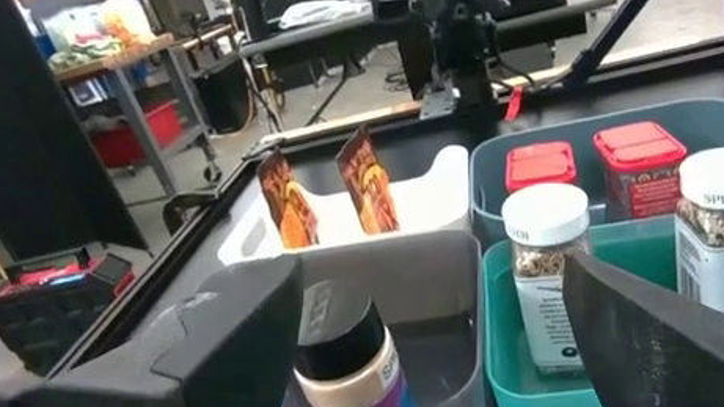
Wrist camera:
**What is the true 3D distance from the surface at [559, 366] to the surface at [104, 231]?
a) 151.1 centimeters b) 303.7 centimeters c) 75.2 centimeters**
b

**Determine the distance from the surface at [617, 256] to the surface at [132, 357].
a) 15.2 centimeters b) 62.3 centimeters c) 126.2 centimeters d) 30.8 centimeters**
d

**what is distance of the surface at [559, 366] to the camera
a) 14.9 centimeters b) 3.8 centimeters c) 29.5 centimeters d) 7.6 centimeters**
c

